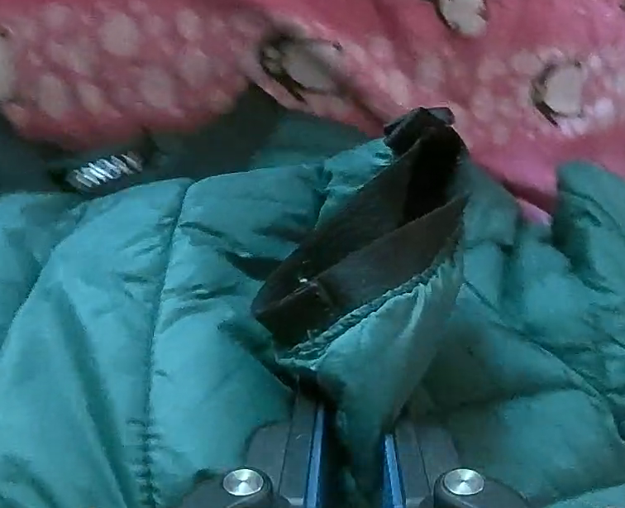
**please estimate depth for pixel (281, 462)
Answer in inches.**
about 3.4 in

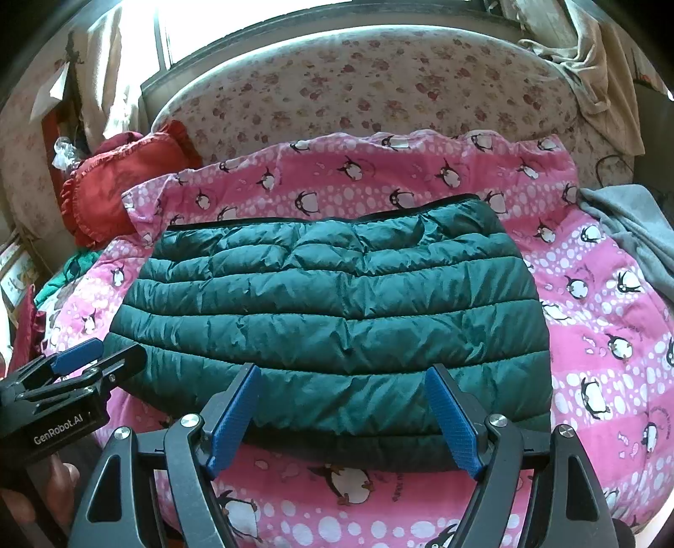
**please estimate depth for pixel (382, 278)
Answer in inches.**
about 8.4 in

